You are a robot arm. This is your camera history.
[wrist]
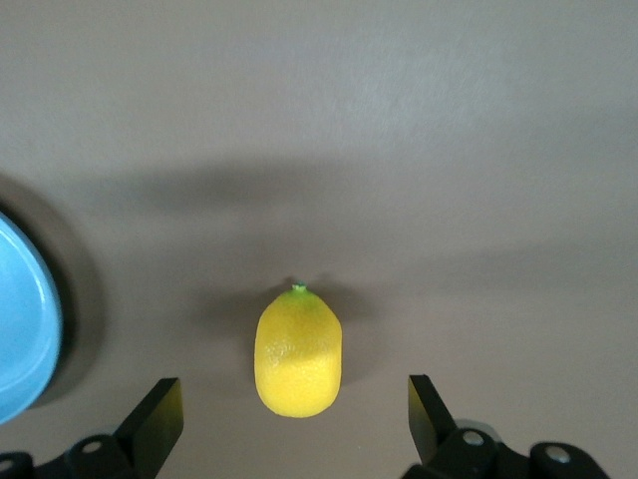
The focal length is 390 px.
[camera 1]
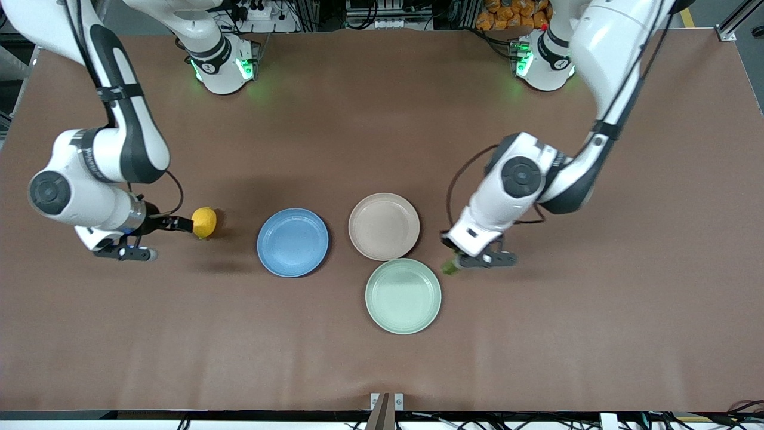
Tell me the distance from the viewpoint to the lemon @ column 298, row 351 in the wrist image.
23.5 cm

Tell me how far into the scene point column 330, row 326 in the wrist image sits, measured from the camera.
25.0 cm

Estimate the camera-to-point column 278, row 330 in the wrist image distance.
24.2 cm

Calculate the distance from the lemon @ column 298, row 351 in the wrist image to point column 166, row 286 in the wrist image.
11.6 cm

